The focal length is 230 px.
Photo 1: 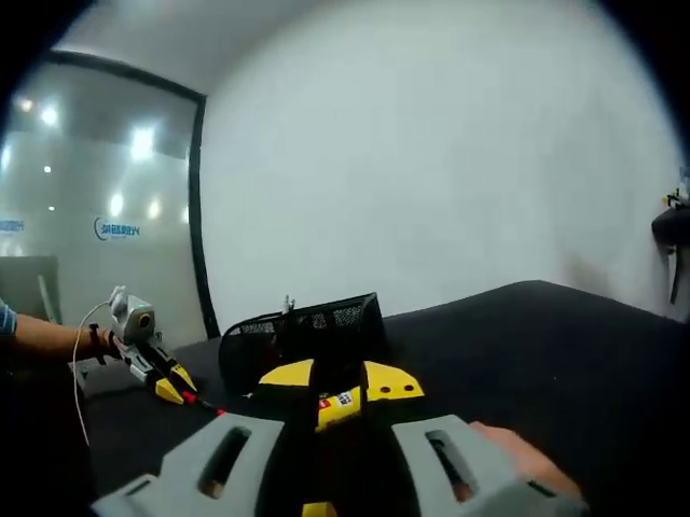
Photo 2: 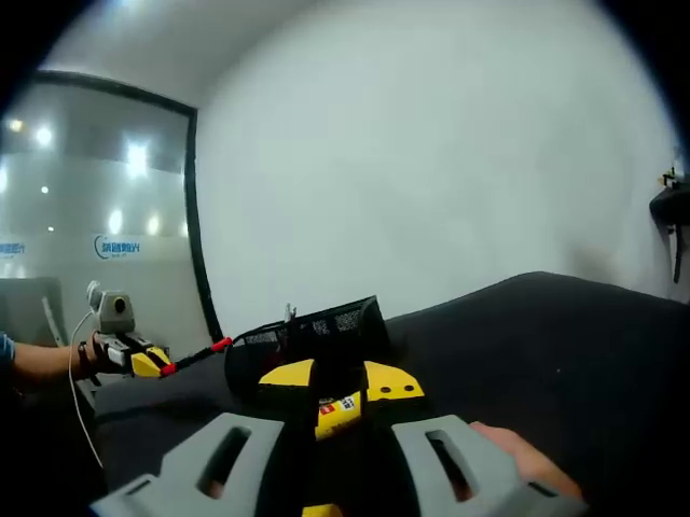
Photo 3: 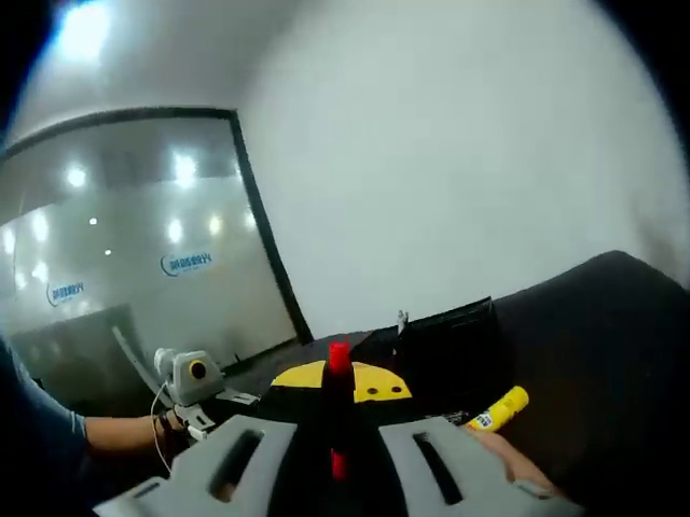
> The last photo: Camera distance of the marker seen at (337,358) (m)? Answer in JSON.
{"value_m": 0.105}
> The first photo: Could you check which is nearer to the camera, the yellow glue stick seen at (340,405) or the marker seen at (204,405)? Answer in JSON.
{"value": "yellow glue stick"}
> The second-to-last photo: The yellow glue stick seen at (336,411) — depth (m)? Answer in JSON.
{"value_m": 0.164}
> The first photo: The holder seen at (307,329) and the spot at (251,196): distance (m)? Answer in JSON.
{"value_m": 0.705}
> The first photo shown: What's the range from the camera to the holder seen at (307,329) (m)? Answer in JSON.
{"value_m": 0.315}
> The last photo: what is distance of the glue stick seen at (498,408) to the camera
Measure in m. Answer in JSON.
{"value_m": 0.152}
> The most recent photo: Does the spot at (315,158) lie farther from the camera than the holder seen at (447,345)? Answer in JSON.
{"value": true}
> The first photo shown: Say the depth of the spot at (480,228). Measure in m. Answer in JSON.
{"value_m": 0.510}
